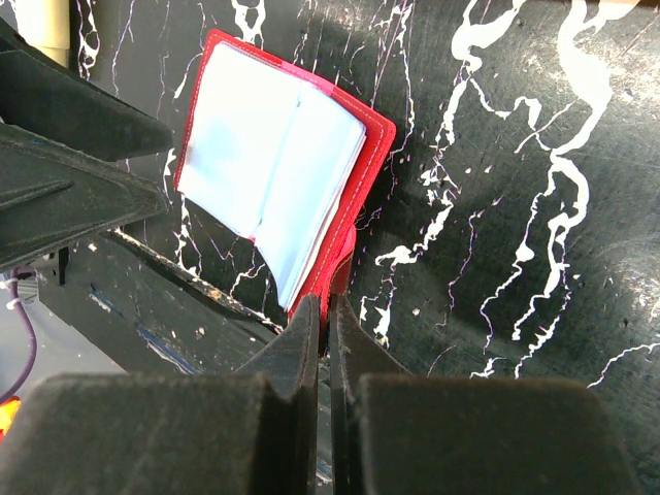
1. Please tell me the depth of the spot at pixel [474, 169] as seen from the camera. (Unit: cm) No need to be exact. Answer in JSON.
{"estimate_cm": 18}
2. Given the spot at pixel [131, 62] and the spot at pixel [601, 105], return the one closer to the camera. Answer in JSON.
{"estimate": "spot at pixel [601, 105]"}
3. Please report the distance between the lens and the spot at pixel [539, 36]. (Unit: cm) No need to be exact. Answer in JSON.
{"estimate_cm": 15}
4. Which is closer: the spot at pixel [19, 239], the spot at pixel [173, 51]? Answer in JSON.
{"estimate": "spot at pixel [19, 239]"}
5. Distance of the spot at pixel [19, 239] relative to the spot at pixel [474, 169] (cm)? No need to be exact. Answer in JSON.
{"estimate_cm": 19}
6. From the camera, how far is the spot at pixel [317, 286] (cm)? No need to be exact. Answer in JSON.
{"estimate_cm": 19}
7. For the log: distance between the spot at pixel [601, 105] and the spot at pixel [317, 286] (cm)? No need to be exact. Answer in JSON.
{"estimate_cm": 13}
